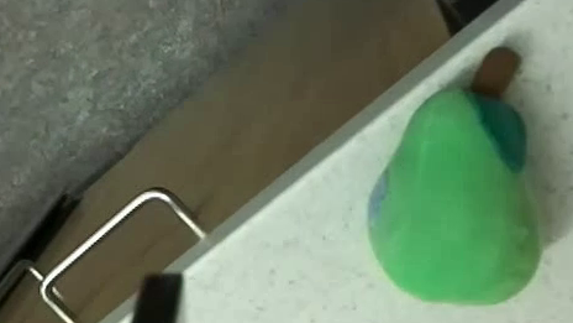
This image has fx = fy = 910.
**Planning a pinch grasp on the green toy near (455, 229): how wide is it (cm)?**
5.3 cm, roughly.

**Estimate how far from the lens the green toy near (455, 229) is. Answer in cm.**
30.7 cm from the camera.

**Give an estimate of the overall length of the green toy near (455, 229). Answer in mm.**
close to 74 mm

